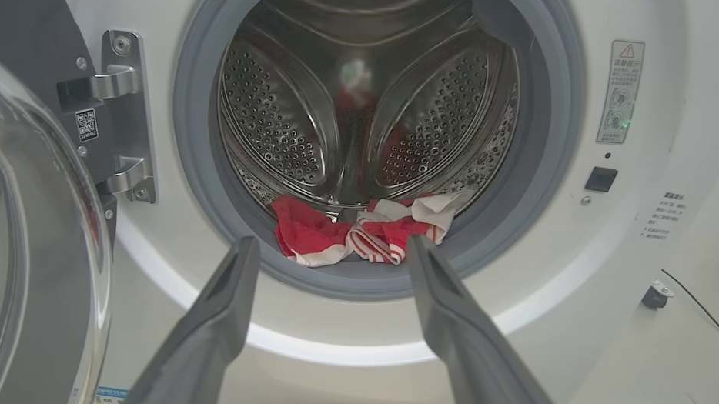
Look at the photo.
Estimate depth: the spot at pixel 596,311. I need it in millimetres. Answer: 389 millimetres or so.
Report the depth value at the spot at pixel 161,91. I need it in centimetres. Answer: 27 centimetres, roughly.
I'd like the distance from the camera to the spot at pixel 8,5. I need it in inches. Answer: Maybe 7 inches.
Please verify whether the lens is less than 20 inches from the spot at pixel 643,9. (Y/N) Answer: Y.
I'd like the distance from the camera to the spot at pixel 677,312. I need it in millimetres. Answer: 1006 millimetres.
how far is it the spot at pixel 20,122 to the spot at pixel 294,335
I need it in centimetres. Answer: About 33 centimetres, straight-line.
